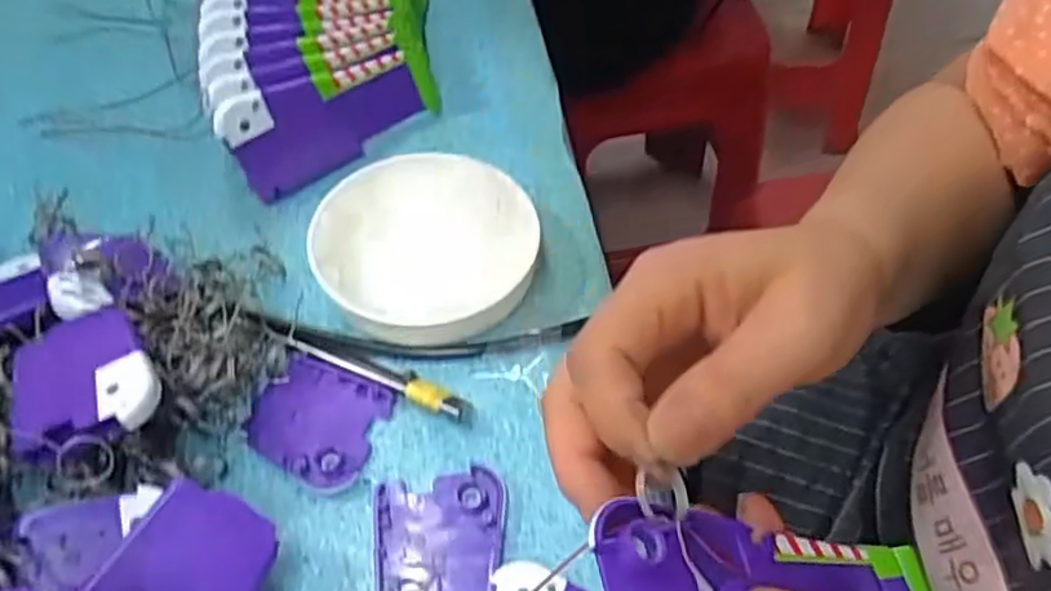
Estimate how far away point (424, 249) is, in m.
0.36
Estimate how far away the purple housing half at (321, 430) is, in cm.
34.3
